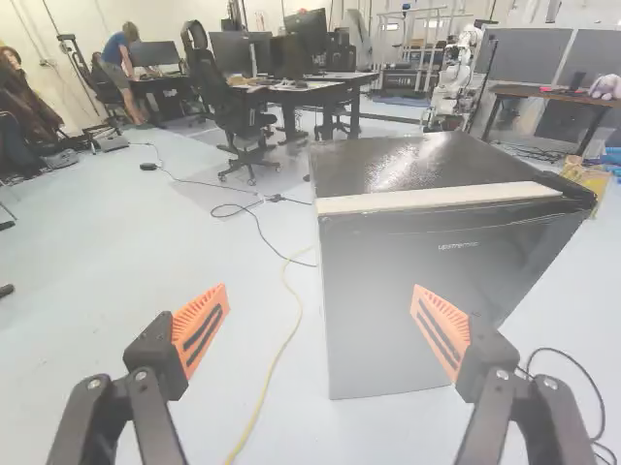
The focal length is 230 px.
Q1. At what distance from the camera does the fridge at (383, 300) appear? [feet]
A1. approx. 1.6ft

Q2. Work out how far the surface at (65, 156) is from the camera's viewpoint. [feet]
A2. approx. 10.5ft

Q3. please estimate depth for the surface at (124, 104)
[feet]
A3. approx. 13.9ft

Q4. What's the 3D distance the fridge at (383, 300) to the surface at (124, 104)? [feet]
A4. approx. 19.7ft

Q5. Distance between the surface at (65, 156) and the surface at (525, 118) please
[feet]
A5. approx. 20.0ft

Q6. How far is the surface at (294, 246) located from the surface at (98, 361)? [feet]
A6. approx. 3.6ft

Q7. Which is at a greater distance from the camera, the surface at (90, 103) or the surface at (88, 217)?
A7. the surface at (90, 103)

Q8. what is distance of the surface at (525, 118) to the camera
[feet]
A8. approx. 8.7ft

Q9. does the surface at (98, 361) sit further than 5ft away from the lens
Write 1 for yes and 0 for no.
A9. 0

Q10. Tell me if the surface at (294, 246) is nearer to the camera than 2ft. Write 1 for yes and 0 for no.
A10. 0

